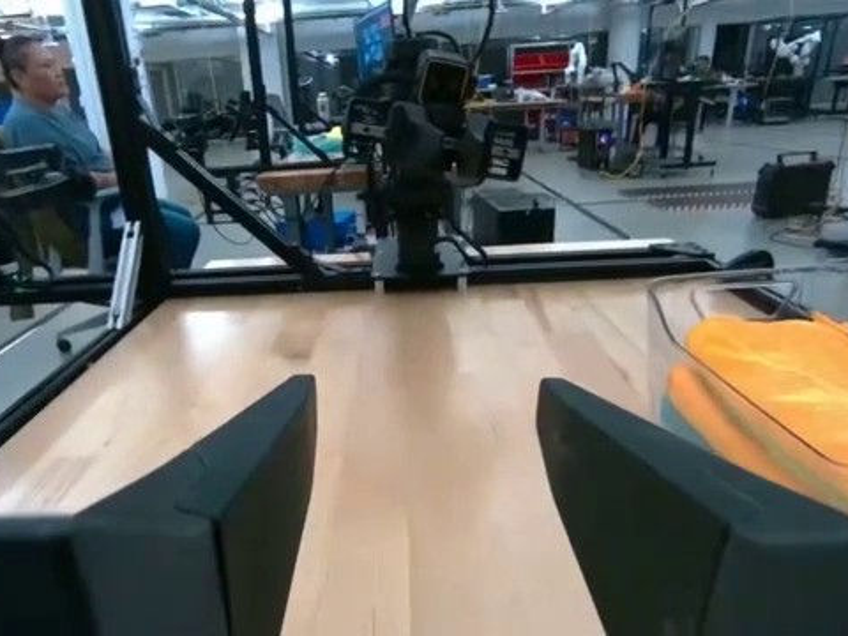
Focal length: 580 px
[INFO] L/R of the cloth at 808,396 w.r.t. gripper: right
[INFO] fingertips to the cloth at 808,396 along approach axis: 0.161 m
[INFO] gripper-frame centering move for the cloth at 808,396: right 0.209 m and down 0.082 m
